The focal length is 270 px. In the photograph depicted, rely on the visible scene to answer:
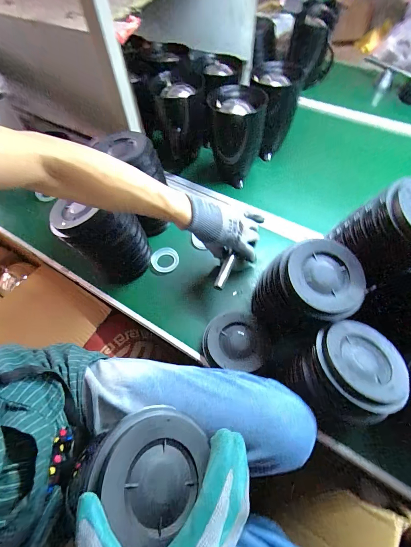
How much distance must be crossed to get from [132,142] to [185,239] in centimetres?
21.9

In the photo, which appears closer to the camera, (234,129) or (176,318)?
(176,318)

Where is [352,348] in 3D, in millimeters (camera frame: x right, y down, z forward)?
(197, 101, 365)

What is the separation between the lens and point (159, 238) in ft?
2.071

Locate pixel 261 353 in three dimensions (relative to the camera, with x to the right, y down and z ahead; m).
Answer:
(0.094, 0.135, 0.460)

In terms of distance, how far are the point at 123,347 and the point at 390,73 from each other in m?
1.190

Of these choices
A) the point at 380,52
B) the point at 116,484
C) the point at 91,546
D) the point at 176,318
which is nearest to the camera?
the point at 91,546

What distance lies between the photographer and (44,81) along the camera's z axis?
29.29 inches

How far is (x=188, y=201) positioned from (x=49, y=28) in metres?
0.572

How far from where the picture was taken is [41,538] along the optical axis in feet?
1.006

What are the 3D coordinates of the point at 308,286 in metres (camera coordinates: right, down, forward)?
(0.143, 0.018, 0.379)

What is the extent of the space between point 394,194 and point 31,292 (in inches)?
29.20

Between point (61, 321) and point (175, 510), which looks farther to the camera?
point (61, 321)

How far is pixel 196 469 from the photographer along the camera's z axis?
26.2cm

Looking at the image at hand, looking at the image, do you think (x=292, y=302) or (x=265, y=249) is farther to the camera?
(x=265, y=249)

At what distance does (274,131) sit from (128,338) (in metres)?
0.618

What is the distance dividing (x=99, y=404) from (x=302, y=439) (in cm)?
26.0

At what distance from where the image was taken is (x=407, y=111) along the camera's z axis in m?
0.964

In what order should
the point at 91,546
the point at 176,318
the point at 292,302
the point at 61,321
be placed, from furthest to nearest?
the point at 61,321 > the point at 176,318 > the point at 292,302 > the point at 91,546

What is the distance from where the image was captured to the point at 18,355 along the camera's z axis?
1.338 ft

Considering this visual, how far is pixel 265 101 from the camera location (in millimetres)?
592

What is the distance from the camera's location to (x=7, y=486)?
0.288m

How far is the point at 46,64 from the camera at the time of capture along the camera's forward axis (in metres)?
0.701
